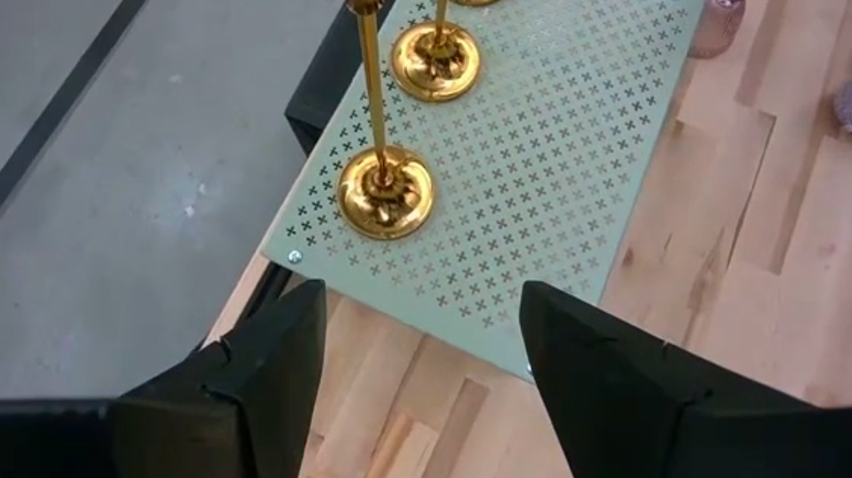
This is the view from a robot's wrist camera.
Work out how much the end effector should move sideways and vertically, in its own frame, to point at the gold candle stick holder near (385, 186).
left by 8 millimeters, then down by 38 millimeters

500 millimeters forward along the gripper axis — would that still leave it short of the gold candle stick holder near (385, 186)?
no

